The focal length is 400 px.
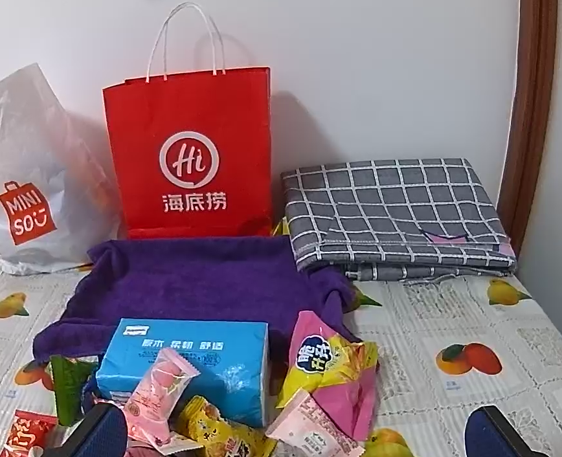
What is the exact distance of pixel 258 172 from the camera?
56.1cm

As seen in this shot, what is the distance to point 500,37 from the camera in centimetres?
59.9

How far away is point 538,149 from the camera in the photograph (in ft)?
2.070

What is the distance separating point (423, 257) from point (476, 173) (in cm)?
30.7

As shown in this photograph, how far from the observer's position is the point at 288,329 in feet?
1.329

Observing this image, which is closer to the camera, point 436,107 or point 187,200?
point 187,200

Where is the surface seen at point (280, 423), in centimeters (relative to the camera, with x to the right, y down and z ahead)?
(-0.1, 16.3, 30.6)

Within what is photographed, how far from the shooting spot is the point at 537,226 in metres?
0.660

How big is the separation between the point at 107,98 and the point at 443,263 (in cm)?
52.4

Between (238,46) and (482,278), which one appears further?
(238,46)

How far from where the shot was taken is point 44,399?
0.348 m

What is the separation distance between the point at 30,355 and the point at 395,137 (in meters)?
0.663

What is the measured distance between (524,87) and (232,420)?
2.375 feet

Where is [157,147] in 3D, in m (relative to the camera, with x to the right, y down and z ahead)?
(-0.172, -0.116, 0.535)

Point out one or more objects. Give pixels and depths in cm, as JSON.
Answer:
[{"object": "fruit-print tablecloth", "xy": [451, 305], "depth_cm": 49.3}, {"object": "blue tissue pack", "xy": [232, 373], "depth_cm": 32.0}]

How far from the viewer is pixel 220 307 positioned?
0.491 meters

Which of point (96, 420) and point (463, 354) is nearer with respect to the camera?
point (96, 420)

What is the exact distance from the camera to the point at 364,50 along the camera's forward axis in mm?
617
